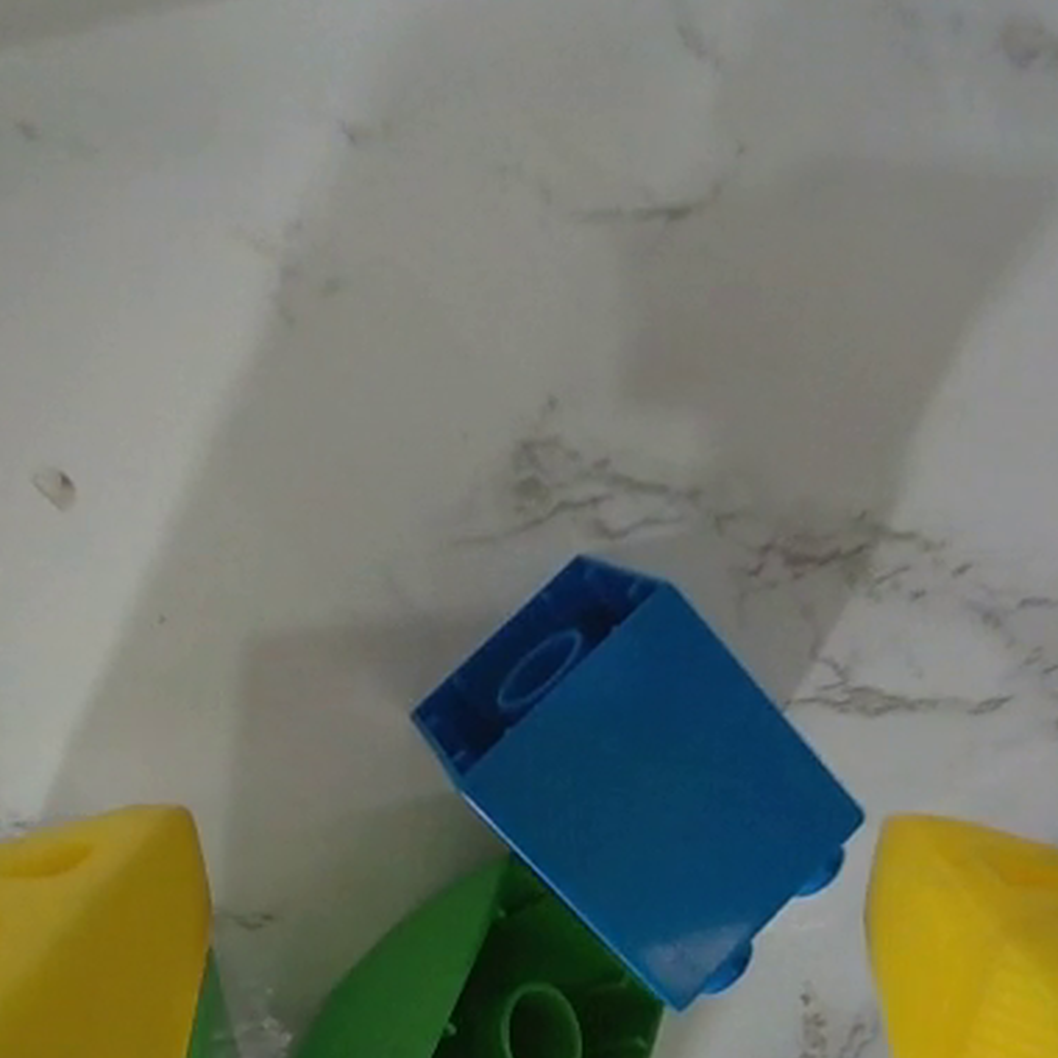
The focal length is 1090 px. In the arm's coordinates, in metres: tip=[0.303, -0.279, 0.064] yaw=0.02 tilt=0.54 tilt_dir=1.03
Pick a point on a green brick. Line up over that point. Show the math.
Green brick: pixel (508, 1048)
Going straight down, the gripper lands at: (484, 800)
Gap right in the picture ≈ 0.005 m
Gap up in the picture ≈ -0.032 m
Picture right, in the arm's axes = (cos(yaw), sin(yaw)) = (cos(0.02), sin(0.02)) = (1.000, 0.020)
Picture up, in the arm's axes = (-sin(yaw), cos(yaw)) = (-0.020, 1.000)
Move = gap right × picture right + gap up × picture up = 0.005 × (1.000, 0.020) + (-0.032) × (-0.020, 1.000) = (0.006, -0.032) m
Goal = tip + move = (0.303, -0.279) + (0.006, -0.032) = (0.309, -0.311) m
Length of the move = √(0.006² + (-0.032)²) = 0.033 m
Lined up before the move (within 0.02 m)? 0.033 ≥ 0.02, so no
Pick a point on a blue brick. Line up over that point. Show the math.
Blue brick: pixel (641, 772)
Going straight down, the gripper lands at: (484, 800)
Gap right in the picture ≈ 0.017 m
Gap up in the picture ≈ 0.002 m
Picture right, in the arm's axes = (cos(yaw), sin(yaw)) = (cos(0.02), sin(0.02)) = (1.000, 0.020)
Picture up, in the arm's axes = (-sin(yaw), cos(yaw)) = (-0.020, 1.000)
Move = gap right × picture right + gap up × picture up = 0.017 × (1.000, 0.020) + 0.002 × (-0.020, 1.000) = (0.017, 0.002) m
Goal = tip + move = (0.303, -0.279) + (0.017, 0.002) = (0.320, -0.277) m
Length of the move = √(0.017² + 0.002²) = 0.017 m
Lined up before the move (within 0.02 m)? 0.017 < 0.02, so yes
